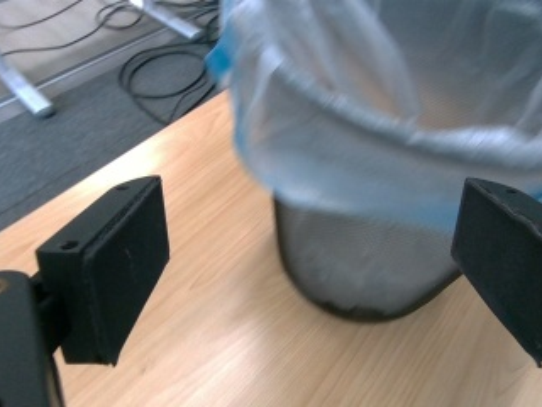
### If you measured straight from point x=78, y=175 to point x=190, y=107 with a ruler, what would you get? Measure in m. Answer in JSON.
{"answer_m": 0.480}

### If you measured straight from point x=446, y=272 to point x=24, y=256 with a ruler, what would you get? Measure in m. Answer in JSON.
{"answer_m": 0.427}

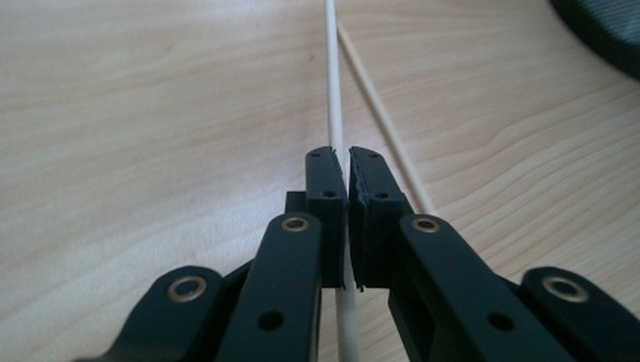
### If you measured straight from point x=438, y=70 to point x=400, y=178 with a ruler, what would you get? Measure in m. Answer in JSON.
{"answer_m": 0.086}

### If you measured straight from point x=263, y=227 to point x=538, y=156 with a ruler, what would you get? Measure in m. Answer in JSON.
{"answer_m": 0.170}

